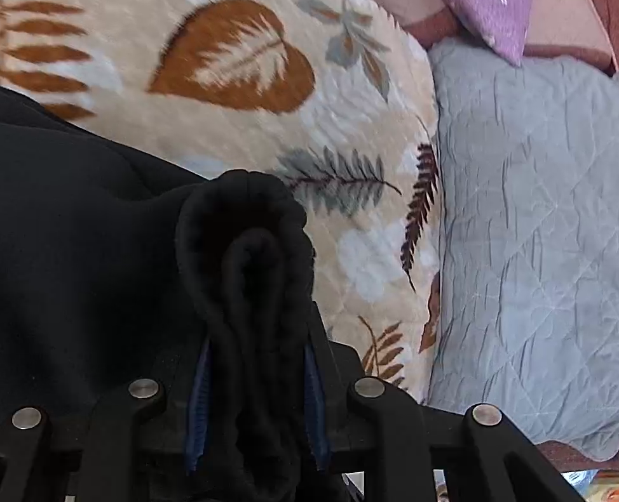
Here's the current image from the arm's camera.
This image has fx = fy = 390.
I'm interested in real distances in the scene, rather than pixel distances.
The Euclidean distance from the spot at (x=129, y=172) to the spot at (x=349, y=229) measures 21.7 centimeters.
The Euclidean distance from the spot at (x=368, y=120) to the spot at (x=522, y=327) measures 31.2 centimeters.
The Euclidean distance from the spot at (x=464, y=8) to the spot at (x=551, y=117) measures 20.1 centimeters.
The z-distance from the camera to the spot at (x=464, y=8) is 43.1 centimeters.
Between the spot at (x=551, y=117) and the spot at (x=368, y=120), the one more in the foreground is the spot at (x=368, y=120).
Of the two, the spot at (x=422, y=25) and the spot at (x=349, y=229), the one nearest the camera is the spot at (x=349, y=229).
